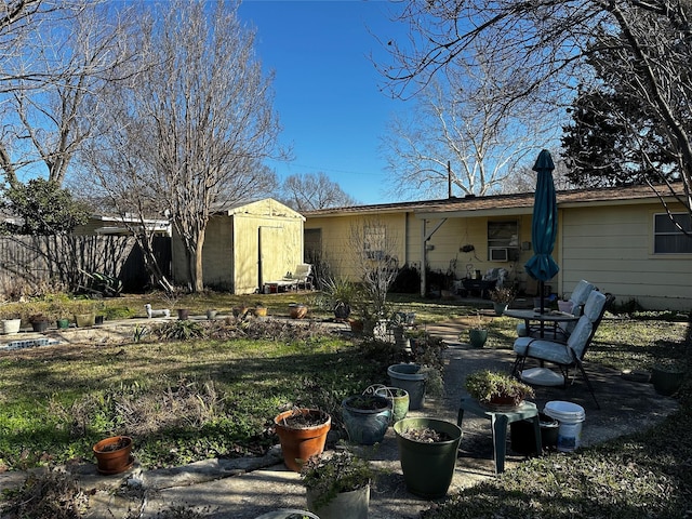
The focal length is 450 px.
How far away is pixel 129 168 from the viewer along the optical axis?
11438 millimetres

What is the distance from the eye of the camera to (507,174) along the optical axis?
25719 mm

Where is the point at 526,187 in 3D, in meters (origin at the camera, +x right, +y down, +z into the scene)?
(11.55, -4.61, 28.59)

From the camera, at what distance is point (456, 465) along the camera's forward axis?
3.07m

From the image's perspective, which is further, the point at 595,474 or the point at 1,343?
the point at 1,343

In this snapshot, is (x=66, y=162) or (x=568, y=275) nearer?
(x=568, y=275)

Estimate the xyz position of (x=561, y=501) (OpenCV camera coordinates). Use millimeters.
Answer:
(1240, 1389, 2562)

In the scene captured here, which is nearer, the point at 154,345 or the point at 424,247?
the point at 154,345

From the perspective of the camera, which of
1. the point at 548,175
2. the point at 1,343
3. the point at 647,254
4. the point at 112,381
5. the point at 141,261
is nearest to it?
the point at 112,381

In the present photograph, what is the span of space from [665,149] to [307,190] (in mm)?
38519

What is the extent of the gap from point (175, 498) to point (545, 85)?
5.71 metres

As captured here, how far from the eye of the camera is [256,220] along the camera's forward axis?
13.6 m

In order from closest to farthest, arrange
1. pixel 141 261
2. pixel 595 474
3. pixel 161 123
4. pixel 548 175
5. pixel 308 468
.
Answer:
1. pixel 308 468
2. pixel 595 474
3. pixel 548 175
4. pixel 161 123
5. pixel 141 261

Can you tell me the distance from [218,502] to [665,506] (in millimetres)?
2572

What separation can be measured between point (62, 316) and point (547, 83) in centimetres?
913

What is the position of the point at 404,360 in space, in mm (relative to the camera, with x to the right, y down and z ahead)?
(670, 1149, 5066)

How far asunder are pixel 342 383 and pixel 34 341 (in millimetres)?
5291

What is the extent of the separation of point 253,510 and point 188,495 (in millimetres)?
448

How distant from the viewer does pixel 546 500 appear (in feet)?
8.42

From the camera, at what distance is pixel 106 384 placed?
4.57 metres

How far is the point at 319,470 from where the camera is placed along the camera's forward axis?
89.2 inches

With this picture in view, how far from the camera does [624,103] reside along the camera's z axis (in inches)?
292

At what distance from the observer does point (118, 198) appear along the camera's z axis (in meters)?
11.9
